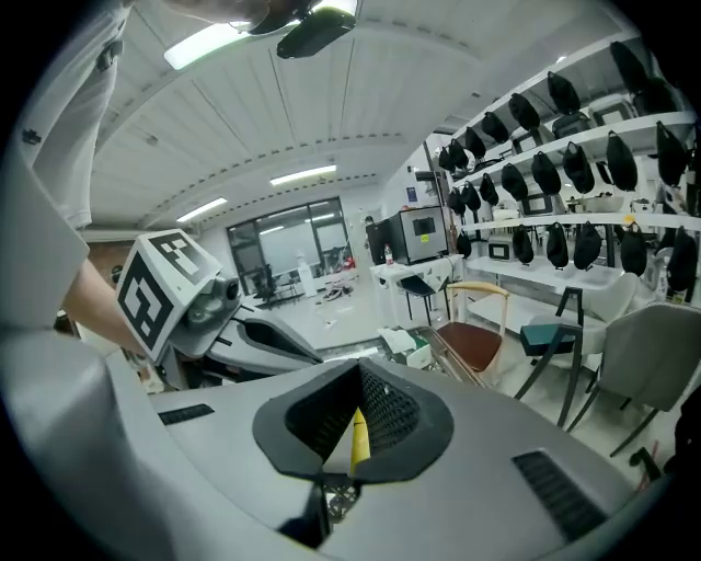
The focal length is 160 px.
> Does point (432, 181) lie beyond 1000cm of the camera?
no
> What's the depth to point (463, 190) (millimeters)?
approx. 1171mm
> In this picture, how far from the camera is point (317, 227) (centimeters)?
approx. 447.3cm
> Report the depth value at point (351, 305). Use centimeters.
approx. 297.9cm
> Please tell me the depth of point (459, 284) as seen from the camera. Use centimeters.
approx. 94.8cm
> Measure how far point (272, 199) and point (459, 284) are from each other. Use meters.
approx. 4.842m
